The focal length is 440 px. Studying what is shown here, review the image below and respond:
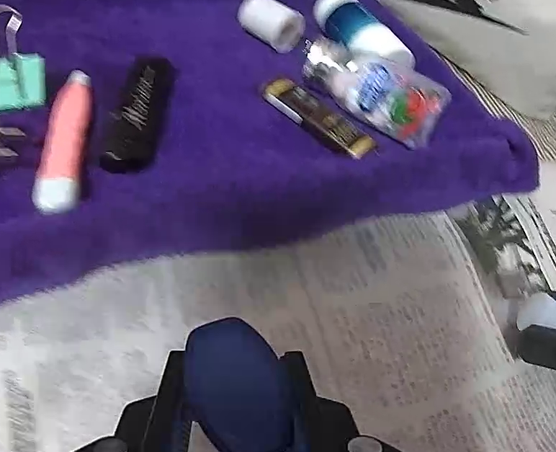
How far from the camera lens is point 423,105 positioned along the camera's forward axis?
229 millimetres

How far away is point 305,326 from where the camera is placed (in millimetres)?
170

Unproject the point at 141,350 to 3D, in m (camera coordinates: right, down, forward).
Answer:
(-0.048, 0.044, 0.147)

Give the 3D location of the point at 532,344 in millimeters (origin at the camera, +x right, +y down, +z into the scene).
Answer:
(114, 50, 168)

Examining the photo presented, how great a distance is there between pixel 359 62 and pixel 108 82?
0.447 ft

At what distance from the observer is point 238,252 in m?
0.180

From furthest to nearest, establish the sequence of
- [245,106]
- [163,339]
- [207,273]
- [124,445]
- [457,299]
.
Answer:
[245,106] > [457,299] > [207,273] > [163,339] > [124,445]

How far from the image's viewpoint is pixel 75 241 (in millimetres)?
134

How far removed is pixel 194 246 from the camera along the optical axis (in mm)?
166

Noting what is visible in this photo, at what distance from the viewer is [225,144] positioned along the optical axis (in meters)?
0.208

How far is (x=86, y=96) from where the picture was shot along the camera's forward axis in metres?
0.191

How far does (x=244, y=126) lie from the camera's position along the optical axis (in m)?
0.219

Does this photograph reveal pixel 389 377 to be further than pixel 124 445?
Yes

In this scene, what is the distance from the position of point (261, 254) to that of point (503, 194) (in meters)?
0.174

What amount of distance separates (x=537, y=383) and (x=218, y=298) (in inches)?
6.44

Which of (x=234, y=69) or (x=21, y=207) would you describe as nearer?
(x=21, y=207)

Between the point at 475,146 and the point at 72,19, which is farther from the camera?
the point at 72,19

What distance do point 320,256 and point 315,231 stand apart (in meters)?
0.011

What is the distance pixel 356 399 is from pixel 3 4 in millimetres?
291

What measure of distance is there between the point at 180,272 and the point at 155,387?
0.153 ft

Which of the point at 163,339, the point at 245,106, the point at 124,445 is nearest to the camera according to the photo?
the point at 124,445

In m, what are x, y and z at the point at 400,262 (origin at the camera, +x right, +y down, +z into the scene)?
(0.058, 0.017, 0.202)

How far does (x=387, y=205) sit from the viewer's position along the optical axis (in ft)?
0.678
